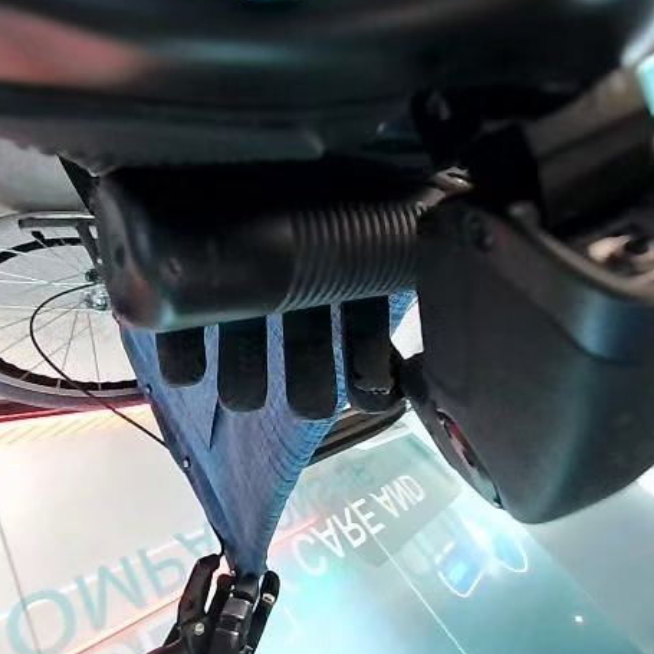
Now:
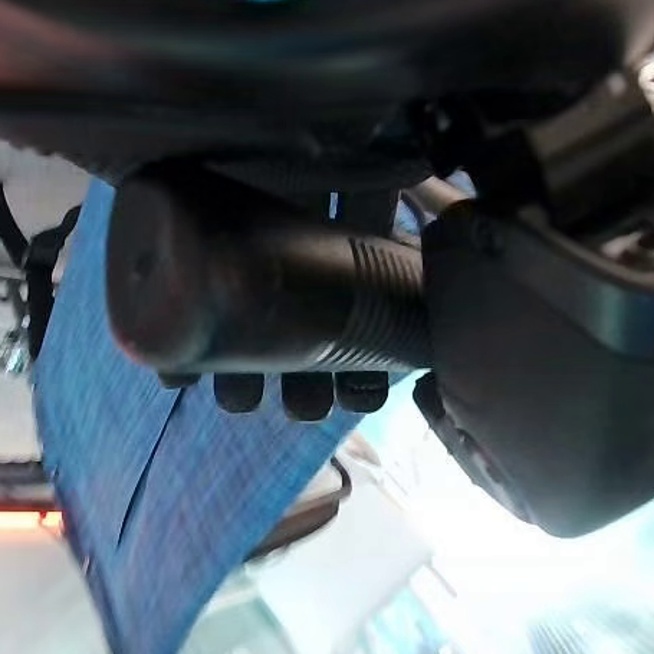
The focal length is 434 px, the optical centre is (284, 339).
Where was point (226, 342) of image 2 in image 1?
on the gripper
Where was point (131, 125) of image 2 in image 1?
on the gripper
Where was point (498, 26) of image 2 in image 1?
on the gripper
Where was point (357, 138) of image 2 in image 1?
on the gripper
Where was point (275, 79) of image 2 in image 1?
on the gripper
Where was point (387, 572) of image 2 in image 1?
hidden
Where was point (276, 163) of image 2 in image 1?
on the gripper
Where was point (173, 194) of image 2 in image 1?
on the gripper
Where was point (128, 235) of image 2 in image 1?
on the gripper
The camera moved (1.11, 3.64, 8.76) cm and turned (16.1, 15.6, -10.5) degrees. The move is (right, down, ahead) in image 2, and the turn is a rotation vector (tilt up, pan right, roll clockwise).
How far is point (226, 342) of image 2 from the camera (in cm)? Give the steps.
Same point in image 1: it moves with the camera, so can't triangulate
Depth ≈ 6.3 cm
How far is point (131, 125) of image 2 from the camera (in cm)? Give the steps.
Same point in image 1: it moves with the camera, so can't triangulate
Depth ≈ 5.6 cm
